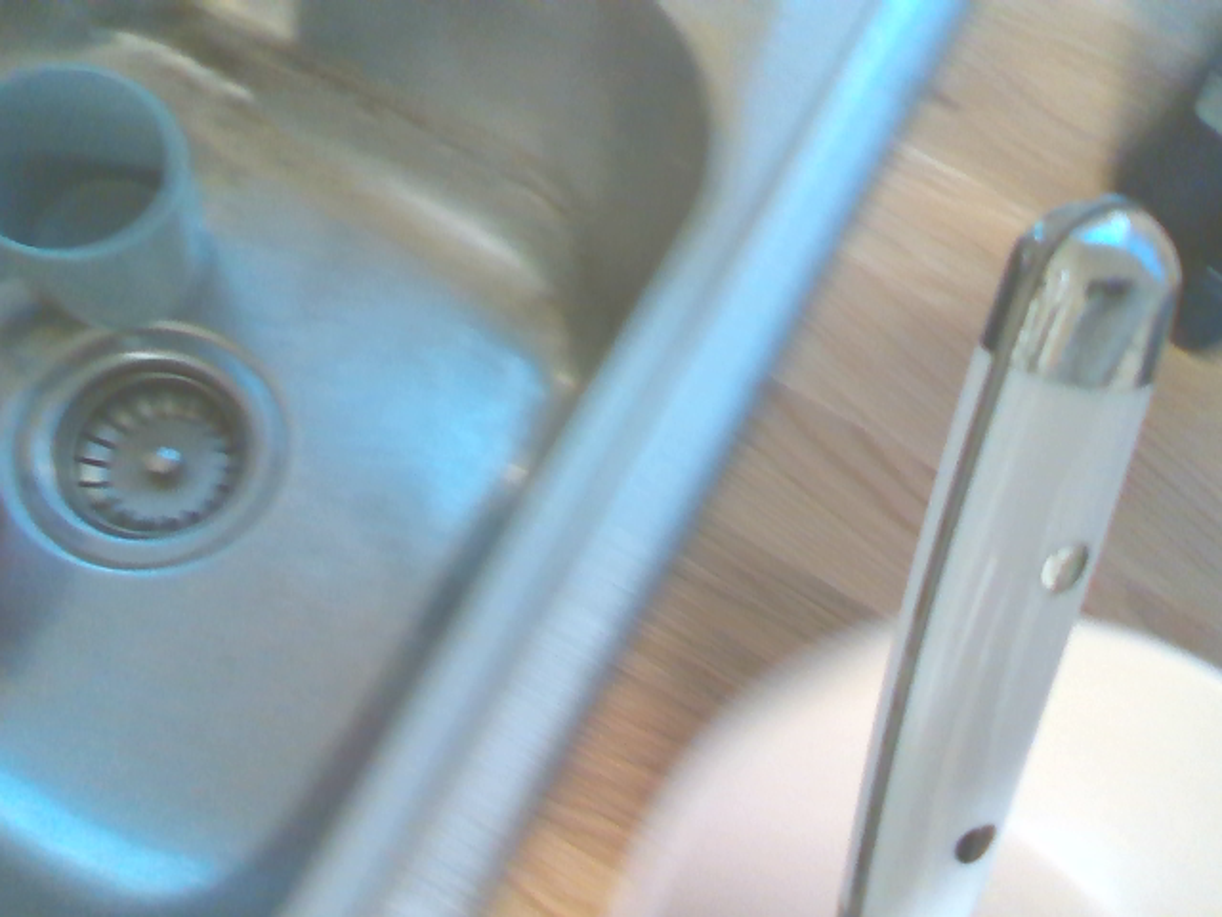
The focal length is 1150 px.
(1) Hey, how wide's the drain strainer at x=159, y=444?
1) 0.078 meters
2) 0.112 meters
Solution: 1) 0.078 meters
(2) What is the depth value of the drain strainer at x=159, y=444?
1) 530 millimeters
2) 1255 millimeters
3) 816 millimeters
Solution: 1) 530 millimeters
